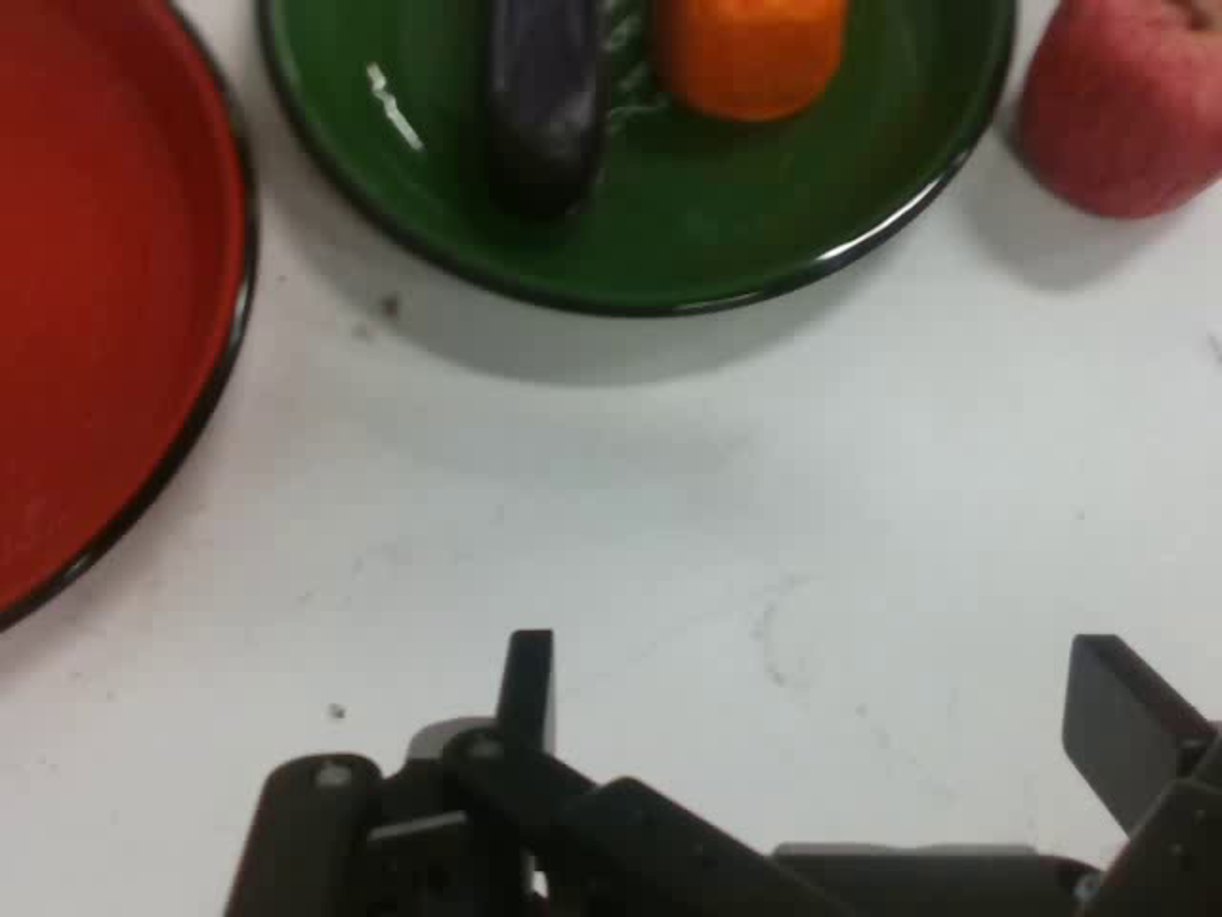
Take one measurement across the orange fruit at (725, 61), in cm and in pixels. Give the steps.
Physical span: about 5.3 cm
Opposite edges: (657, 61), (839, 61)
Span in pixels = 839 - 657 = 182 px
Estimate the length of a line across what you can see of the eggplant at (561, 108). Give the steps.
Physical span: about 3.2 cm
Opposite edges: (487, 108), (606, 108)
Span in pixels = 606 - 487 = 119 px
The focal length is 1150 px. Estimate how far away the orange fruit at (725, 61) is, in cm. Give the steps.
Depth = focal length * physical span / span in pixels = 1150 * 5.3 / 182 = 33.5 cm
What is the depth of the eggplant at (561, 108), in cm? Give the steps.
Depth = focal length * physical span / span in pixels = 1150 * 3.2 / 119 = 30.9 cm
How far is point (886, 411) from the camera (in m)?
0.33
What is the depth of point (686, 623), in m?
0.32
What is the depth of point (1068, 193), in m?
0.35
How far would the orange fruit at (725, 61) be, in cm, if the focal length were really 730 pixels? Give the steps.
Depth = focal length * physical span / span in pixels = 730 * 5.3 / 182 = 21.3 cm
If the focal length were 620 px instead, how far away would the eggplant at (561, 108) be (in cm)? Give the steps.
Depth = focal length * physical span / span in pixels = 620 * 3.2 / 119 = 16.7 cm
